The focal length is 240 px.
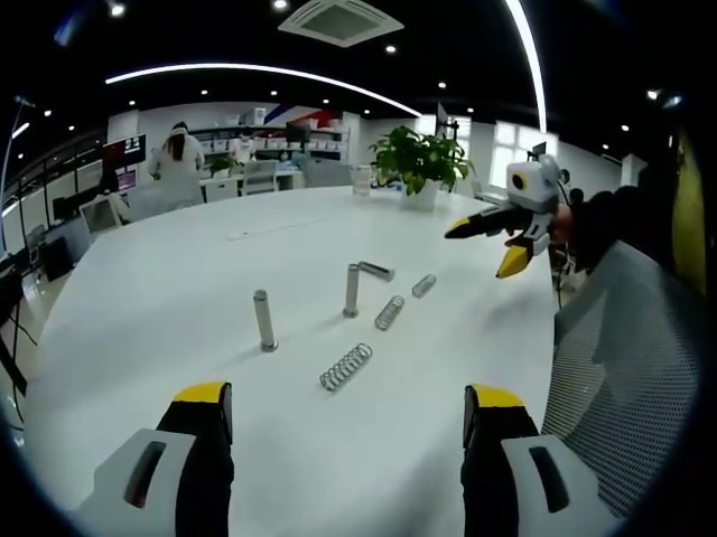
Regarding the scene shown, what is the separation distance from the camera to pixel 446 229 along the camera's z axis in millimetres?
641

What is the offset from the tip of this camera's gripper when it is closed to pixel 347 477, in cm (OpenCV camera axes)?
(-0.7, 6.5, -0.8)

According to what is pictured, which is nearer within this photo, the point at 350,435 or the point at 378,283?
the point at 350,435

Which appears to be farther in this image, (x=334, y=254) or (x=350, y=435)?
(x=334, y=254)

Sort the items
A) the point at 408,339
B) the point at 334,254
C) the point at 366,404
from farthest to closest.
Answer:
the point at 334,254, the point at 408,339, the point at 366,404

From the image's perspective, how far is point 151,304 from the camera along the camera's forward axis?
0.764 ft

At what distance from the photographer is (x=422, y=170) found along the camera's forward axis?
0.773m

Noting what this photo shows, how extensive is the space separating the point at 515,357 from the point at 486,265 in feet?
0.875

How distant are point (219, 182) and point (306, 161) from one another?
1.218 meters

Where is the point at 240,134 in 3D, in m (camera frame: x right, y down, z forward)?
(-2.584, -3.271, 4.245)

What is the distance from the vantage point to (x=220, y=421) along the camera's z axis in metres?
0.068

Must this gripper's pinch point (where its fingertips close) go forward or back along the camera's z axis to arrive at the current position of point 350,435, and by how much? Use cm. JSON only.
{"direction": "forward", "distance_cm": 2.1}

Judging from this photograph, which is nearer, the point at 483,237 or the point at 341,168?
the point at 483,237

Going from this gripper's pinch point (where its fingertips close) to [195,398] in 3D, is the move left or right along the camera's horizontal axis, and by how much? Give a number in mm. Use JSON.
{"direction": "left", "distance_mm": 71}

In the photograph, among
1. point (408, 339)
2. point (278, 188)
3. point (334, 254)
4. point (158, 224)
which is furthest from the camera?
point (278, 188)

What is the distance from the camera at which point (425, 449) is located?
0.413 ft

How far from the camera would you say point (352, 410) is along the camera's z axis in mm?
156

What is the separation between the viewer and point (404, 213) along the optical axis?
792 millimetres

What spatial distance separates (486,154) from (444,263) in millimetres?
5712

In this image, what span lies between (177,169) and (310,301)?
82.64 inches

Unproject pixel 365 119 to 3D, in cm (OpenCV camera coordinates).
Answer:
(39.0, -496.2, 620.1)

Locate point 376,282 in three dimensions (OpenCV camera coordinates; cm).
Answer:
(3.4, 0.7, 33.5)

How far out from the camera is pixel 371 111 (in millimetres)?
5846

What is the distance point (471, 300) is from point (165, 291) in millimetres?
444

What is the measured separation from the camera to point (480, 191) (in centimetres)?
330.9

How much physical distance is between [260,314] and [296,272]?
16.7 centimetres

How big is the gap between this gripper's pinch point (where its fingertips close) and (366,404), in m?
0.060
